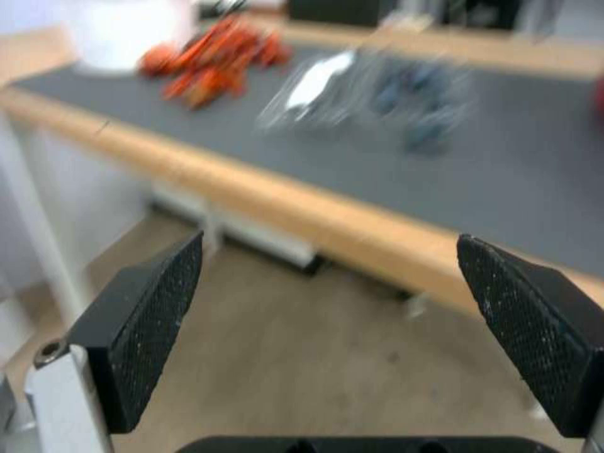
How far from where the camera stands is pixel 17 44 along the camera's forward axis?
58.5 centimetres

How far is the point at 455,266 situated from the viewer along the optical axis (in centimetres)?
18.4

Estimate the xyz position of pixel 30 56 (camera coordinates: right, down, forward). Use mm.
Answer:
(-481, -228, 530)

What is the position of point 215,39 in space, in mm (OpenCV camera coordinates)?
(-134, -216, 460)

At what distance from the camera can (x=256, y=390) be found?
3.195ft

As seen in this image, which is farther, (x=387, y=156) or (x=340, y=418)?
(x=340, y=418)

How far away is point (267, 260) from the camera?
1.37 metres

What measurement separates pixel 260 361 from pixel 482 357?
2.497 feet

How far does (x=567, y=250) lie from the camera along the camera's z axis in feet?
0.63

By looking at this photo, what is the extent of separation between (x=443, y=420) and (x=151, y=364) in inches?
40.20

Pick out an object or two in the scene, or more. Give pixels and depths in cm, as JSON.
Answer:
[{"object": "takeout container", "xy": [418, 104], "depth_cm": 36.7}]

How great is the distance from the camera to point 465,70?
1.533 ft

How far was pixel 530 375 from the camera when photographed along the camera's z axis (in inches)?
3.34

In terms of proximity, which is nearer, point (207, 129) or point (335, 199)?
point (335, 199)

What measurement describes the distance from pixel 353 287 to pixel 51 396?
4.029 feet

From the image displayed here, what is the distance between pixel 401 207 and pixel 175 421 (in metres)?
0.94

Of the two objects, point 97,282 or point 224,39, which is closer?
point 224,39

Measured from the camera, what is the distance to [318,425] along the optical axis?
2.948 ft
